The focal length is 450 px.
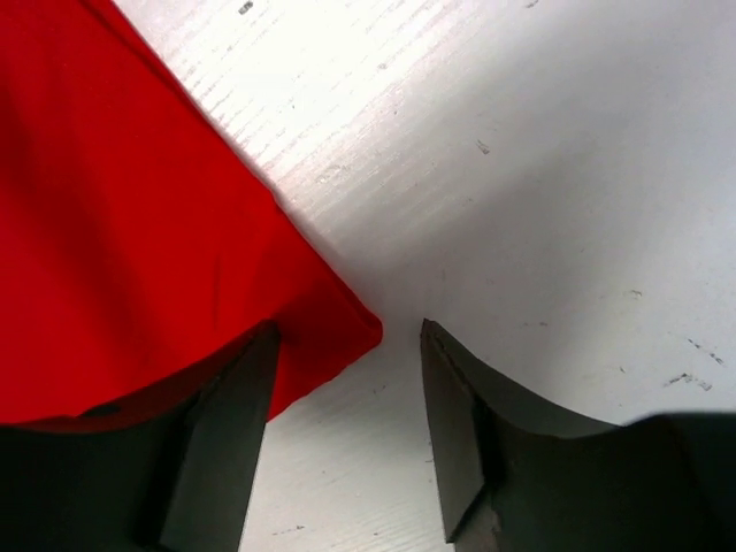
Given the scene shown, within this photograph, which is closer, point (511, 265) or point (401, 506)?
point (511, 265)

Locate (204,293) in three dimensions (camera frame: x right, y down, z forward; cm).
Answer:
(-5.5, 0.4, 15.0)

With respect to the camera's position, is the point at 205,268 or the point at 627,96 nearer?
the point at 627,96

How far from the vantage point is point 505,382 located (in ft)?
0.310

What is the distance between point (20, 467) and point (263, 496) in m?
0.158

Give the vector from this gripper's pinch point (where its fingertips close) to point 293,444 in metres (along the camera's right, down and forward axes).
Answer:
(-0.022, 0.046, 0.024)

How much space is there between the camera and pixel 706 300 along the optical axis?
13.7 centimetres

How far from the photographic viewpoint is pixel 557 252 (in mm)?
135

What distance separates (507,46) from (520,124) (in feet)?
0.066

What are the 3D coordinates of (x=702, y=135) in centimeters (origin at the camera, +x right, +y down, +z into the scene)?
(9.0, -4.0, 12.0)

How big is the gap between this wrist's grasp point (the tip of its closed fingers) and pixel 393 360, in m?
0.019

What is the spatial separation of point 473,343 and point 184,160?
0.107m

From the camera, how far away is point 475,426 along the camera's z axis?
0.081m

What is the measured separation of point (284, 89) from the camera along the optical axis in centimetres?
12.4

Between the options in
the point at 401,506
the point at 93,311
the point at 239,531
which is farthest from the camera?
the point at 401,506

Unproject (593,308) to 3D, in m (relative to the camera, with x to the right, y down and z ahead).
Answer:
(0.071, 0.008, 0.141)

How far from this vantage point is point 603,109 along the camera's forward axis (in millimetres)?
119

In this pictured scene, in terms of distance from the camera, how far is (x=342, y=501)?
7.22 inches

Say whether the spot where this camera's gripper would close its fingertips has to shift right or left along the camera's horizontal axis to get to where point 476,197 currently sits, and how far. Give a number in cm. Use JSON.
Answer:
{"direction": "right", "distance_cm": 3.8}

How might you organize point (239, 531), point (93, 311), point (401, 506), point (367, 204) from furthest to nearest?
1. point (401, 506)
2. point (93, 311)
3. point (367, 204)
4. point (239, 531)

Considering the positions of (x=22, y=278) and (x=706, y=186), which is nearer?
(x=706, y=186)

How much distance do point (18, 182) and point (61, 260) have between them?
27 millimetres

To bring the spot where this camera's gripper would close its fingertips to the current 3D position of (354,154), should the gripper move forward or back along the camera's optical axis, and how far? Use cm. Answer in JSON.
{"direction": "back", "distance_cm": 2.0}

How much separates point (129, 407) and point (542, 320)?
4.67 inches

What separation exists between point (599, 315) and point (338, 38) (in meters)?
0.113

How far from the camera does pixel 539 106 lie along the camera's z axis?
12.0cm

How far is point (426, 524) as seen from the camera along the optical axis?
18.4 centimetres
